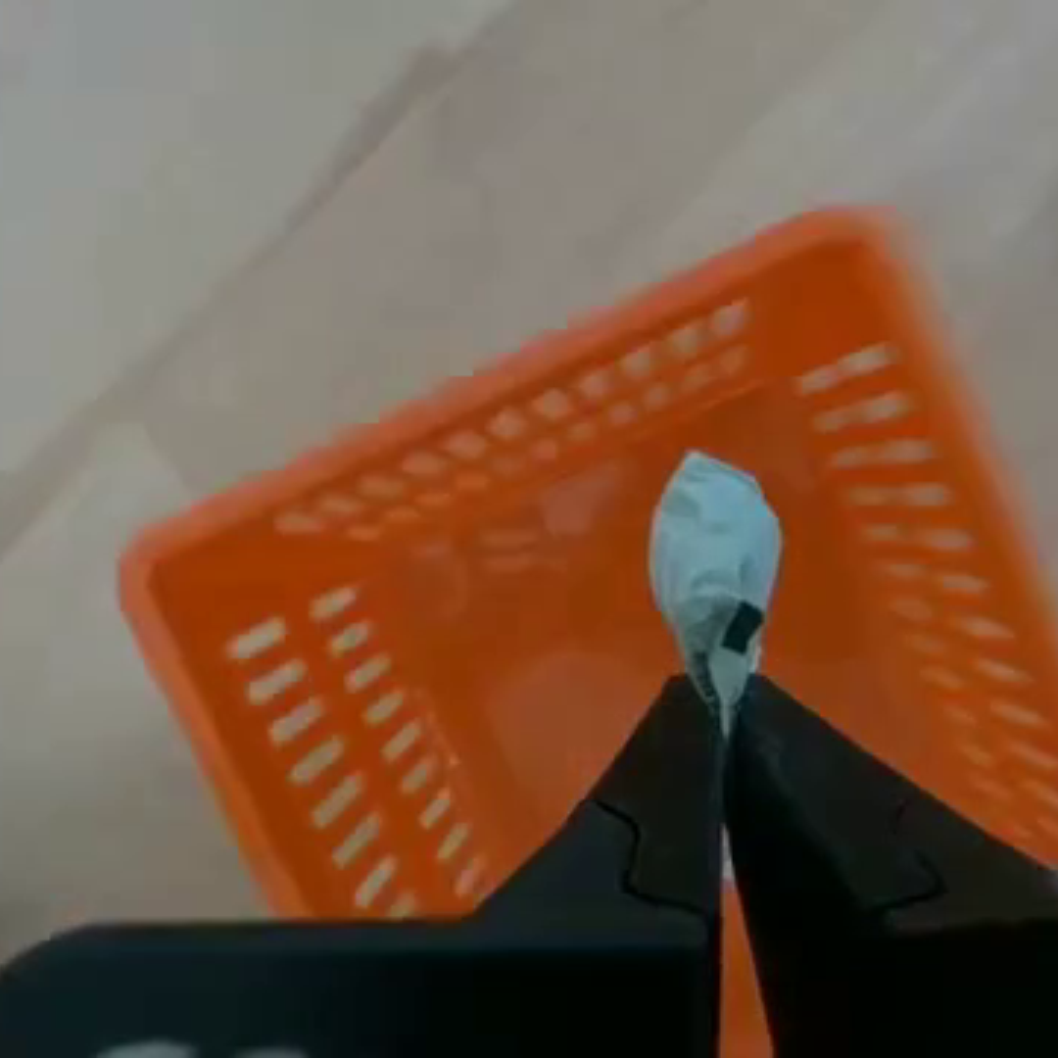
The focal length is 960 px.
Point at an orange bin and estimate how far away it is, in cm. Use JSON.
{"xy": [401, 633], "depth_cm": 18.0}
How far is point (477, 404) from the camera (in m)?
0.127
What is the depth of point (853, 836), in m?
0.068
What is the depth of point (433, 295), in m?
0.176
